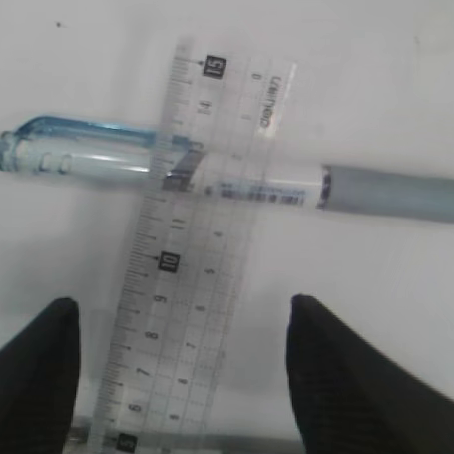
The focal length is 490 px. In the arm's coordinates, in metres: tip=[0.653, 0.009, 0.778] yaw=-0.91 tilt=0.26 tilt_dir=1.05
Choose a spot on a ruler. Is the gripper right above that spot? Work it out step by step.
Ruler: at (184, 280)
Spot straight below the gripper: (187, 316)
Error right in the picture ≈ -0.001 m
Error up in the picture ≈ 0.010 m
Picture right, in the arm's axes = (cos(yaw), sin(yaw)) = (cos(-0.91), sin(-0.91)) = (0.614, -0.790)
Picture up, in the arm's axes = (-sin(yaw), cos(yaw)) = (0.790, 0.614)
Move = error right × picture right + error up × picture up = -0.001 × (0.614, -0.790) + 0.010 × (0.790, 0.614) = (0.007, 0.007) m
Goal = tip + move = (0.653, 0.009) + (0.007, 0.007) = (0.660, 0.016) m
Distance to move = √(0.007² + 0.007²) = 0.010 m
Lined up (within 0.02 m)? 0.010 < 0.02, so yes
